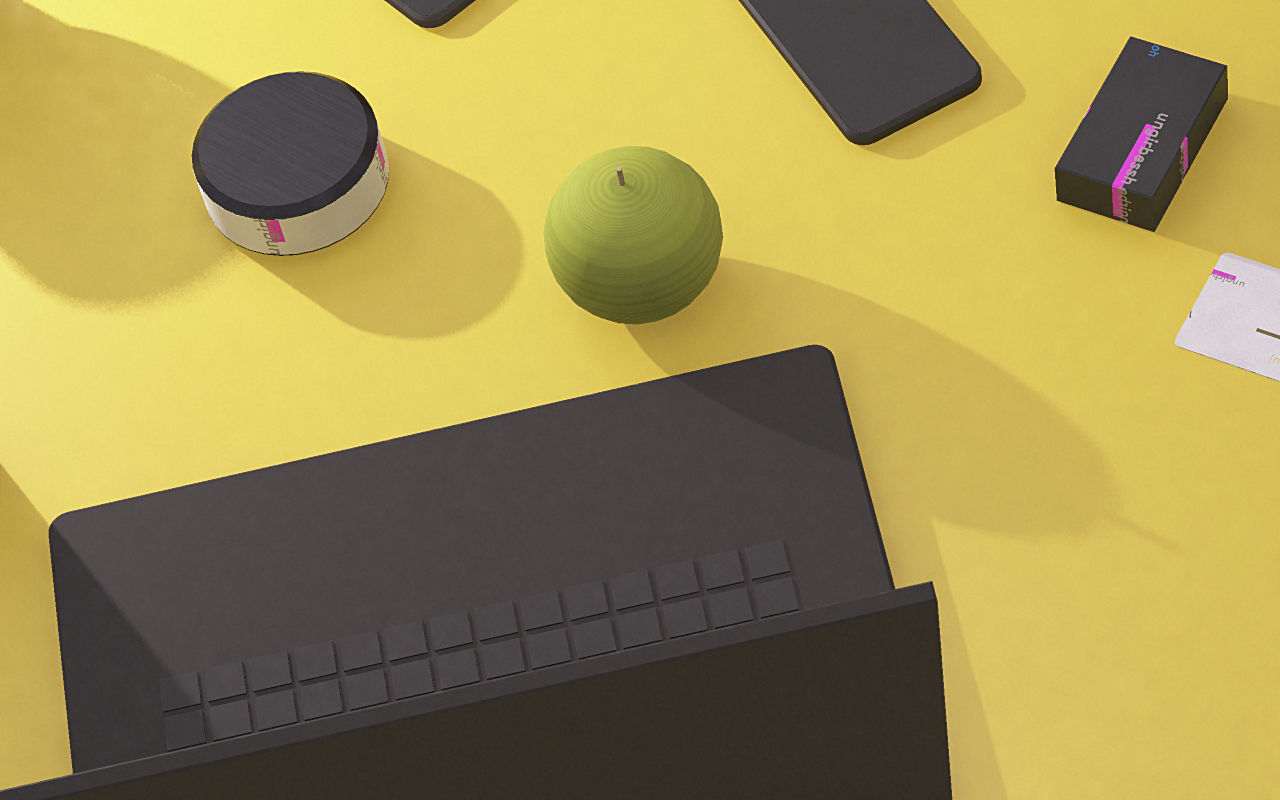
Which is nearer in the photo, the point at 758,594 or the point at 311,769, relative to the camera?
the point at 311,769

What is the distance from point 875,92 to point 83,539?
405 millimetres

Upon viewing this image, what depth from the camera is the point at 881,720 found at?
137.3 cm

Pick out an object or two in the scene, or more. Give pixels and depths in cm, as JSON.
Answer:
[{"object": "laptop", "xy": [508, 596], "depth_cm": 155.3}]

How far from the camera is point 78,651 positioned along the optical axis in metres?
1.566

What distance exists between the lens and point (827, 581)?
1537mm

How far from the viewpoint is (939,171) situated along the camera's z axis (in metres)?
1.668

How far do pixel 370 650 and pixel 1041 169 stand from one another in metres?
0.371

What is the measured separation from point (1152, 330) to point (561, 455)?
0.257m

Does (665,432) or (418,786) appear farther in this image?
(665,432)

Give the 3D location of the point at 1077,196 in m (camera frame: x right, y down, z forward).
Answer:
(0.190, -0.089, 1.639)

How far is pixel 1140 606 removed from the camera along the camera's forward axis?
152.5 centimetres

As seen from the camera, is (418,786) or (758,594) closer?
(418,786)

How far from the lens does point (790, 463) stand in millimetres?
1573

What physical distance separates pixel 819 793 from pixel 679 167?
311 millimetres

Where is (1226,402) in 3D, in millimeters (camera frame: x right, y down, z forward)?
(245, 1, 1577)

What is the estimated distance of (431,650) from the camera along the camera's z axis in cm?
154.3

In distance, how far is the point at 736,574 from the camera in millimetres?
1544
